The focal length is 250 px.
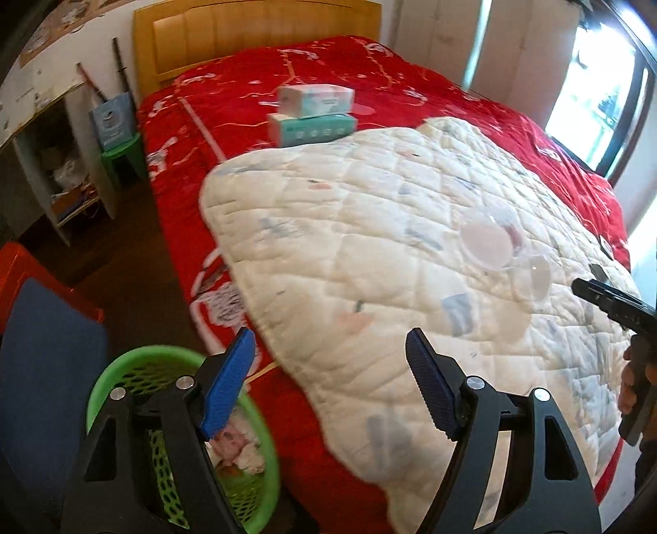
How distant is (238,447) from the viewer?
0.686 feet

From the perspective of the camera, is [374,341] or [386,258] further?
[386,258]

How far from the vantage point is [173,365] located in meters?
0.26

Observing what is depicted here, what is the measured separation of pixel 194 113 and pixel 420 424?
79.0cm

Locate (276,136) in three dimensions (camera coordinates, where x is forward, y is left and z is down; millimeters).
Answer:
(415, 99, -238)

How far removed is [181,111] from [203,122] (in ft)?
1.01

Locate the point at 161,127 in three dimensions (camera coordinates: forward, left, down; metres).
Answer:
(0.628, 0.584, -0.475)

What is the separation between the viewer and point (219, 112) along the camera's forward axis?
489mm

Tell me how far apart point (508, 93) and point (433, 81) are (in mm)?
767

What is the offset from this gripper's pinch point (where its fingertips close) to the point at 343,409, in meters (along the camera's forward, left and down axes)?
(0.045, -0.010, 0.077)

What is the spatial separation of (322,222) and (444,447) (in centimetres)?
24.5

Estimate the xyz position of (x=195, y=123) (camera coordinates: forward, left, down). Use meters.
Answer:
(0.495, 0.338, -0.356)

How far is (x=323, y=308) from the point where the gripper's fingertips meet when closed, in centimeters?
7.7

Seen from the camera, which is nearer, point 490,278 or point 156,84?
point 490,278

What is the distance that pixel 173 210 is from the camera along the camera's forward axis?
39.8cm

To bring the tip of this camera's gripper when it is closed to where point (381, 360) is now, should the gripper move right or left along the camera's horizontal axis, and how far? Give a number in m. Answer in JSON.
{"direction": "right", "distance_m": 0.039}

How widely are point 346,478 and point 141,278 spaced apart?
1.01 metres

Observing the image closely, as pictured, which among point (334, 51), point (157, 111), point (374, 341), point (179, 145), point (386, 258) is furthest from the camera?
point (334, 51)

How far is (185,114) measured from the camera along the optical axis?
0.58 m

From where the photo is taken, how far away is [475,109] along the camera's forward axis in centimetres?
91.2

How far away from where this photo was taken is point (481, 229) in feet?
1.03

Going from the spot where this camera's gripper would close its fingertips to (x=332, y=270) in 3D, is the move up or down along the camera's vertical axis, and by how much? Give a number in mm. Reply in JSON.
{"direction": "up", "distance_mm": 31}

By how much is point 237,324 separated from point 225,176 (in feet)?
0.72

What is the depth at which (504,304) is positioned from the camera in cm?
23.3

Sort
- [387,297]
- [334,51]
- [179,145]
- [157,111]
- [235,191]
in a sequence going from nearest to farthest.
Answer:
[387,297] → [235,191] → [179,145] → [157,111] → [334,51]

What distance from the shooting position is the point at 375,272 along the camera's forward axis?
0.23m

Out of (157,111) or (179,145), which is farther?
(157,111)
